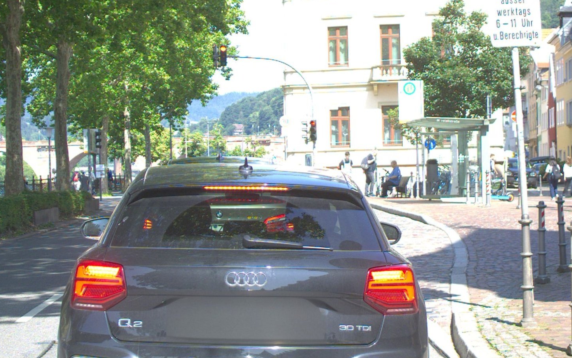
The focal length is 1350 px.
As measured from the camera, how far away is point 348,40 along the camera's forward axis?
70.2 metres

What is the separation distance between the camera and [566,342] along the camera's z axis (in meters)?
10.00

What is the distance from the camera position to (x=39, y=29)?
151ft

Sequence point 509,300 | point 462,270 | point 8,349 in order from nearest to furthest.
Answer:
1. point 8,349
2. point 509,300
3. point 462,270

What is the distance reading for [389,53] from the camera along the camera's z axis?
6985cm

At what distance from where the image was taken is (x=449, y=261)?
18712 mm

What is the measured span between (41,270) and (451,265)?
233 inches

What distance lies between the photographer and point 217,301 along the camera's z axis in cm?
594

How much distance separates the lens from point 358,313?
6.00 meters

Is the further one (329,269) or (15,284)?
(15,284)

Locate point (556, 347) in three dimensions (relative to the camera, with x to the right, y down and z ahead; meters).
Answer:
(1.93, 1.19, 9.68)

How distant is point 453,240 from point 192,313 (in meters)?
17.5

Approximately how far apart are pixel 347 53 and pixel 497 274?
178 feet

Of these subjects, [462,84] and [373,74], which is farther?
[373,74]

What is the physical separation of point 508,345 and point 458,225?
17.3 metres

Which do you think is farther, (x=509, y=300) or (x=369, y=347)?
(x=509, y=300)

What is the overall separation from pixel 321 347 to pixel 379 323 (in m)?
0.28

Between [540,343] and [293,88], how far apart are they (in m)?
60.4

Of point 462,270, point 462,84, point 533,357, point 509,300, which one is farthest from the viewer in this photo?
point 462,84

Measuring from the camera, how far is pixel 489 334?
10603 millimetres

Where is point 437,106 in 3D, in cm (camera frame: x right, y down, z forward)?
(495, -236, 4443)

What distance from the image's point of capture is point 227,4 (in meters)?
44.0

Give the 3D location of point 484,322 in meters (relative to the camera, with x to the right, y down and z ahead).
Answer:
(1.66, 1.19, 11.33)
